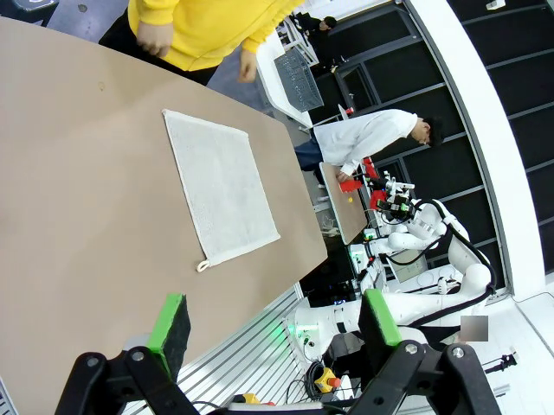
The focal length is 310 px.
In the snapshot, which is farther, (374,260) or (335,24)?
(335,24)

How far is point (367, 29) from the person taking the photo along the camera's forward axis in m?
3.712

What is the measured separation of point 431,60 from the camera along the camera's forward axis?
3.503 m

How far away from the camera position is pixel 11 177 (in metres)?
0.286

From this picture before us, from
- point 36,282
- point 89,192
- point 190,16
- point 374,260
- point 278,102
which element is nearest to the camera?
point 36,282

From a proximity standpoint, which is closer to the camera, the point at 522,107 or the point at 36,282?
the point at 36,282

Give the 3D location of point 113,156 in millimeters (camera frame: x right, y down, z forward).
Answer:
(-259, -90, 454)

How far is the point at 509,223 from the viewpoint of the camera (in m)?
3.278

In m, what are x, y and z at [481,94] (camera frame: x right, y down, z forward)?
(2.620, -1.505, 3.203)

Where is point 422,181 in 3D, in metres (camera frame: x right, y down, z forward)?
(1.980, -0.428, 3.914)

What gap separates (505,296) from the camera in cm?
347.4

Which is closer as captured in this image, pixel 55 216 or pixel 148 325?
pixel 55 216

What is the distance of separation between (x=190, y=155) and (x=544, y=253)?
15.100ft

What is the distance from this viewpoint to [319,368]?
3.684 ft

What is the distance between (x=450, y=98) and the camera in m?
3.517

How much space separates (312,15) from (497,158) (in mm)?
3130

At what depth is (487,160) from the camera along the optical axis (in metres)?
3.311

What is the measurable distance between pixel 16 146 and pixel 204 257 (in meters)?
0.390

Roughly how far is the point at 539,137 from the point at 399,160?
6.723 feet

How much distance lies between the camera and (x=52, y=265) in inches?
12.34

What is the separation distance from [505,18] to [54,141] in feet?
16.114

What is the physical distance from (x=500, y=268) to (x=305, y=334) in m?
3.991

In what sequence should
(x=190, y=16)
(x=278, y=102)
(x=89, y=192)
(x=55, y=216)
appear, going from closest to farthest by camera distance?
(x=55, y=216) → (x=89, y=192) → (x=190, y=16) → (x=278, y=102)
